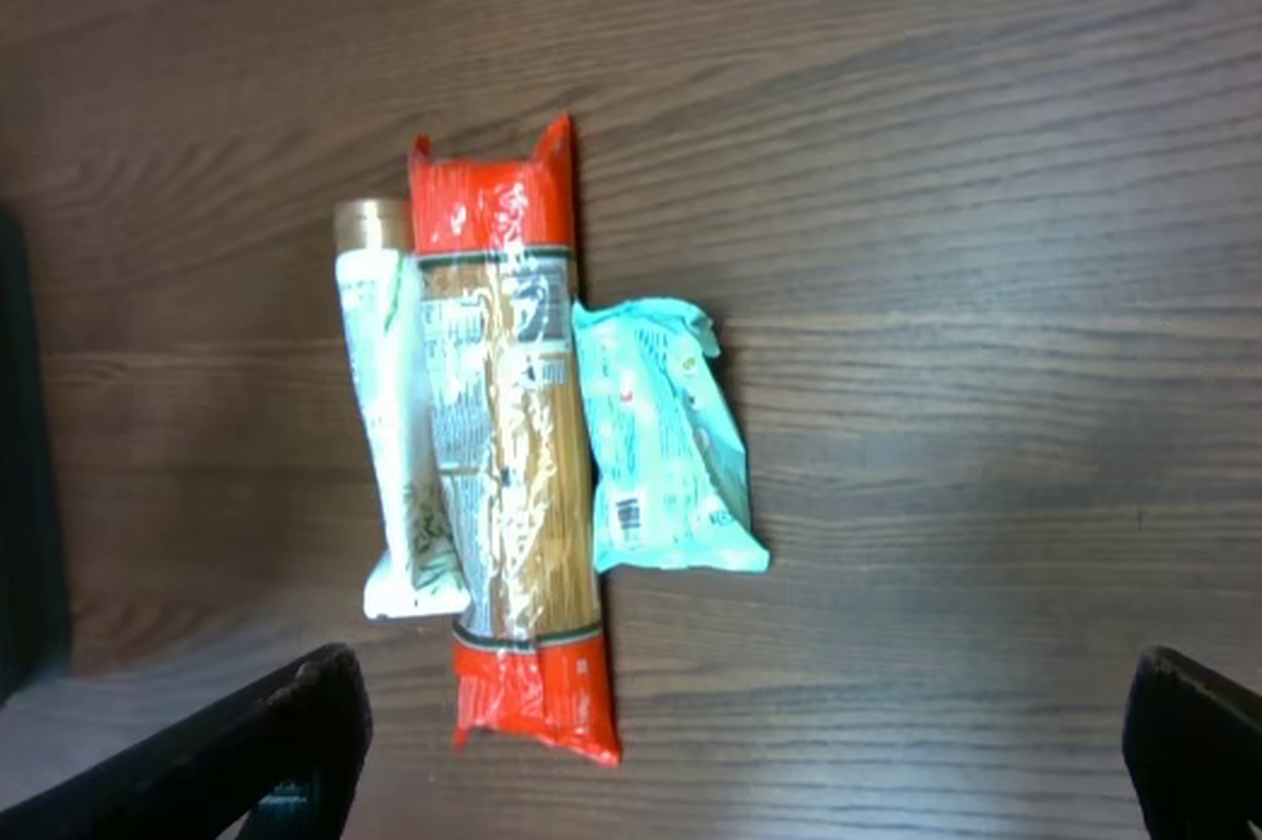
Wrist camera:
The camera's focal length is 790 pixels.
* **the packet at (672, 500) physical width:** 67 mm.
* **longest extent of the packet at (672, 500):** 123 mm.
